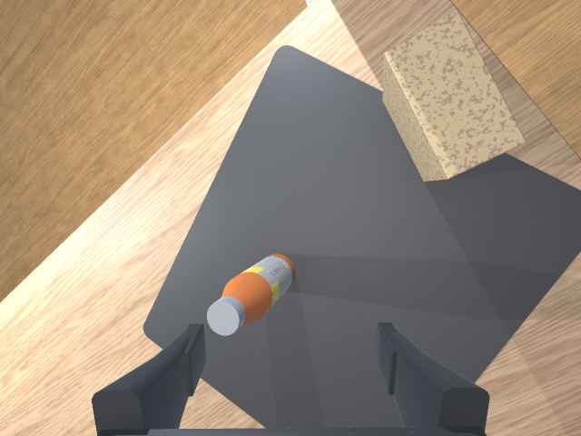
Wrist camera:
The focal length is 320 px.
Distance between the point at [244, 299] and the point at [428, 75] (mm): 230
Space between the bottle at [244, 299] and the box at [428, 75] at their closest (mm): 184
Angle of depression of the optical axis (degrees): 74
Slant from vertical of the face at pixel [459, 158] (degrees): 90
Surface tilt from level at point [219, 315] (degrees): 0
